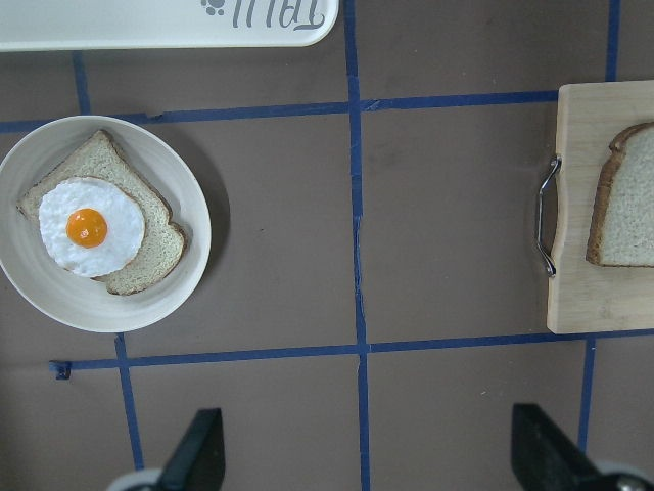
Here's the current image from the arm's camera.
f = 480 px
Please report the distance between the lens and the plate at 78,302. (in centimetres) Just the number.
45.5
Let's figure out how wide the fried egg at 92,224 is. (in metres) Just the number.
0.091
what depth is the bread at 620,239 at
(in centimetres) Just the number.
44.1
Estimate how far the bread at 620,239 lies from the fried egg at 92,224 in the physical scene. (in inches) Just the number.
19.0
